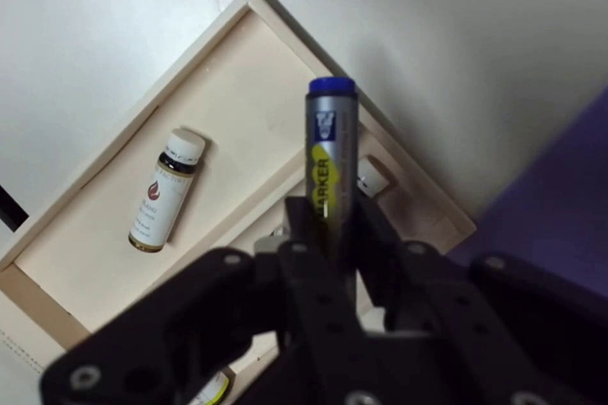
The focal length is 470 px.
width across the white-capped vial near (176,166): 22 mm
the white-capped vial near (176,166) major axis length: 81 mm
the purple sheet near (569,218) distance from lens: 274 mm
